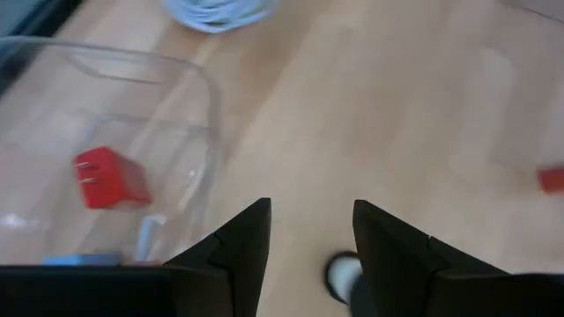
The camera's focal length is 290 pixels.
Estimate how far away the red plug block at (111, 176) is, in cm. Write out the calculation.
Real span ≈ 4.9 cm
Endpoints: (104, 146), (119, 206)
Span in pixels = sqrt((119 - 104)^2 + (206 - 146)^2) = 62 px
Distance from the camera = focal length * real span / span in pixels = 290 * 4.9 / 62 = 22.9 cm
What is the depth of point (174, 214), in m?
0.272
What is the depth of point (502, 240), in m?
0.283
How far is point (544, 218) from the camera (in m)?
0.291
